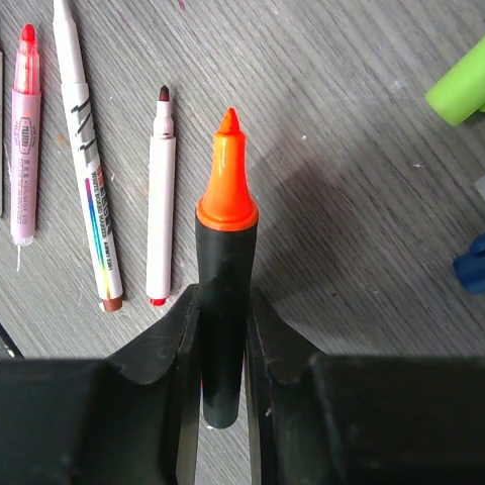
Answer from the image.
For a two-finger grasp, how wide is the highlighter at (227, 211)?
Around 0.6 in
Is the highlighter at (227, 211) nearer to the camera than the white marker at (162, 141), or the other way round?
The highlighter
